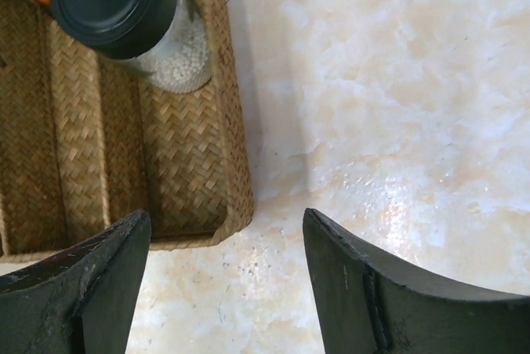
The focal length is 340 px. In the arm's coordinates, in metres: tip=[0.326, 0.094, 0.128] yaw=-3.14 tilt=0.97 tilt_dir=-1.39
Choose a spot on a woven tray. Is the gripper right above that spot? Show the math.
Woven tray: at (56, 146)
Where the gripper would land: (265, 206)
Gap right in the picture: about -0.183 m
Gap up in the picture: about 0.049 m
Picture right, in the arm's axes = (cos(yaw), sin(yaw)) = (cos(-3.14), sin(-3.14)) = (-1.000, -0.002)
Picture up, in the arm's axes = (-sin(yaw), cos(yaw)) = (0.002, -1.000)
Move = gap right * picture right + gap up * picture up = -0.183 * (-1.000, -0.002) + 0.049 * (0.002, -1.000) = (0.183, -0.049) m
Goal = tip + move = (0.326, 0.094) + (0.183, -0.049) = (0.509, 0.045) m
Distance to move = sqrt(0.183^2 + (-0.049)^2) = 0.189 m
Lined up (within 0.02 m)? 0.189 >= 0.02, so no
